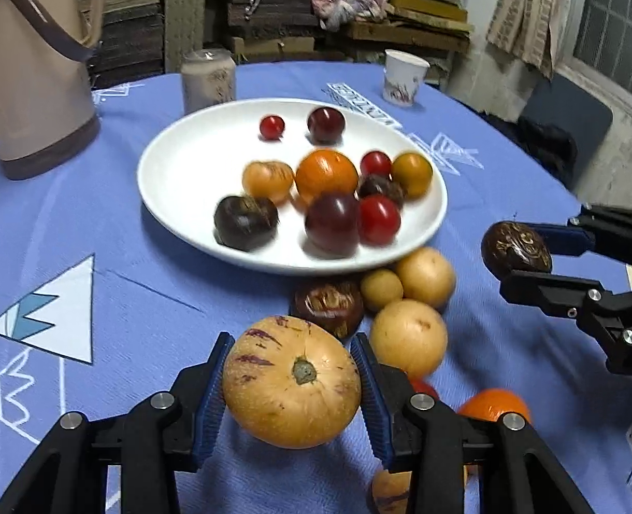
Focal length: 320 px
additional distance the paper cup at (403,70) beyond the yellow potato-like fruit at (408,336): 271 mm
the drink can at (207,80) distance from viewpoint: 293 mm
farther target (the orange at (493,405), the white plate at (188,176)): the white plate
closest between the yellow striped melon at (291,380) and the dark brown fruit at (327,307): the yellow striped melon
the point at (442,433) range from camera: 65 mm
range the orange at (493,405) to the white plate at (188,176): 276 mm
